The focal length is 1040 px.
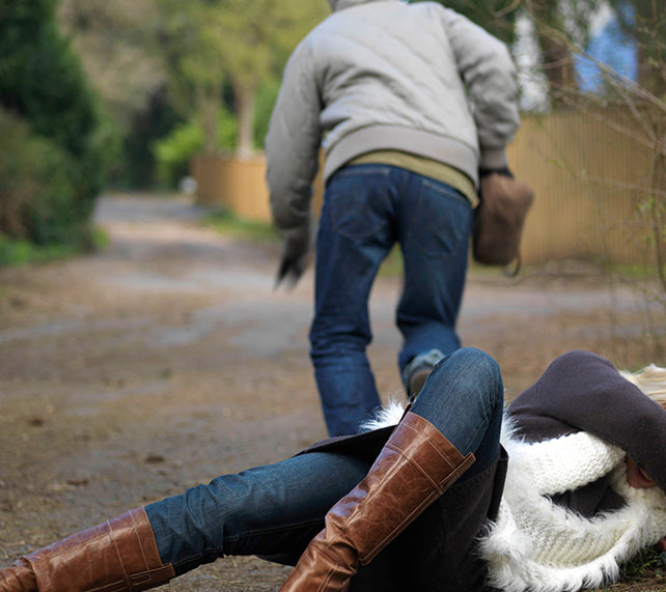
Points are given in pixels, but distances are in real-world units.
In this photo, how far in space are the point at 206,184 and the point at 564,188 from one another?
24.0 meters

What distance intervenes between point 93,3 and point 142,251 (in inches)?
251

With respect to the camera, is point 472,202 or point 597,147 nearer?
point 472,202

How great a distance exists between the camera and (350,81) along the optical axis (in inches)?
155

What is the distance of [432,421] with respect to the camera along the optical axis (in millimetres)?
2329

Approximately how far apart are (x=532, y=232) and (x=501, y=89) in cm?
1038

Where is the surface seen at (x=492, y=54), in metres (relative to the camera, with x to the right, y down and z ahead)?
(0.61, -0.92, 3.93)

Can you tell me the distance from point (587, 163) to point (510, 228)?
931 centimetres

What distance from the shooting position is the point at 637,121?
4.29 meters

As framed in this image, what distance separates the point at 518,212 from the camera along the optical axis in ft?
13.8

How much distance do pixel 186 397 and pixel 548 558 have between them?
372cm

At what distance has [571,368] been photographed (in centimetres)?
267

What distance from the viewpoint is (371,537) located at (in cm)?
227

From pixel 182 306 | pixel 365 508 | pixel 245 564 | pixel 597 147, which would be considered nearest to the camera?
pixel 365 508

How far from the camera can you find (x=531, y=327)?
823cm

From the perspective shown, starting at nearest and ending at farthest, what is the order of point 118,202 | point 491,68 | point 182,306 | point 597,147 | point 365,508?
point 365,508 < point 491,68 < point 182,306 < point 597,147 < point 118,202

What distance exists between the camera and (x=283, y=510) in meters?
2.47

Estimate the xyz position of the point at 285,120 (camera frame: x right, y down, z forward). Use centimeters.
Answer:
(-19, -69, 407)

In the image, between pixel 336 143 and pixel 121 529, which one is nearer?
pixel 121 529

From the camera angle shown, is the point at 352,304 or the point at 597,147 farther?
the point at 597,147

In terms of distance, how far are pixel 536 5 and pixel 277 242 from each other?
16.5 metres

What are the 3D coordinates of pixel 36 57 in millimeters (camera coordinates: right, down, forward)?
(-4548, -3663, 15777)

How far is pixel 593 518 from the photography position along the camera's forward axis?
2611 mm
